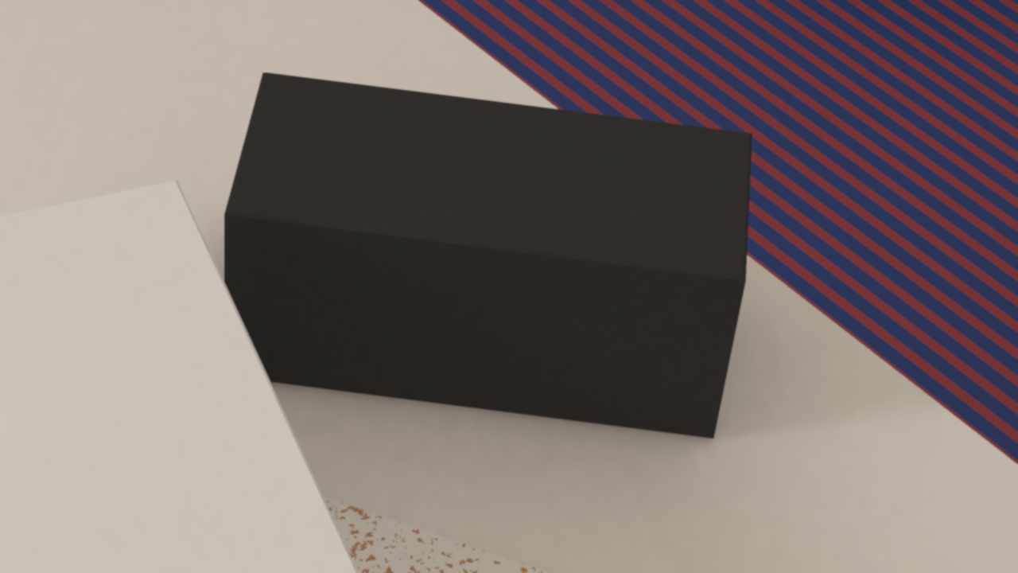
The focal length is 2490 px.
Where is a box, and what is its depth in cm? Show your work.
Location: (489, 253)
Endpoints: (224, 221), (743, 287)
Span in the image = √((743 − 224)² + (287 − 221)²) = 523 px
True span ≈ 13.4 cm
Distance = focal length × true span / span in the image = 2490 × 13.4 / 523 = 63.8 cm
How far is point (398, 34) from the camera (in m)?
0.793
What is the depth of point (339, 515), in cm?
64.4
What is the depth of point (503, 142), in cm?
66.6
